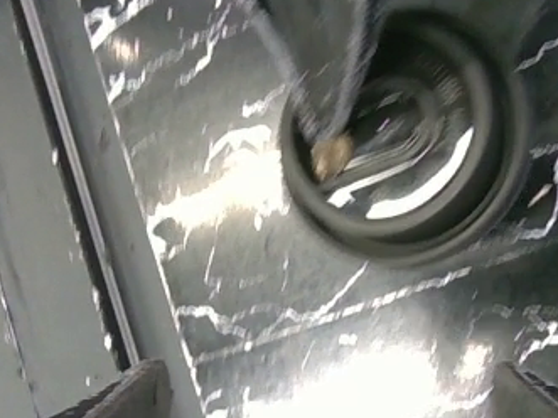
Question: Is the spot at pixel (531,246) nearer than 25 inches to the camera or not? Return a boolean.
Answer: True

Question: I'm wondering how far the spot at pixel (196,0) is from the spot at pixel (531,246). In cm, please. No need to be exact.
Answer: 22

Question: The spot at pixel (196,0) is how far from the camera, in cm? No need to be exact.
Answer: 38

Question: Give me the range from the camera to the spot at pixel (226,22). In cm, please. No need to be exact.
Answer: 37

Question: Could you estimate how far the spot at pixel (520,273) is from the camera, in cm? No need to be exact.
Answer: 30

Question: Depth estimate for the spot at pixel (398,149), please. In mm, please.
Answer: 212

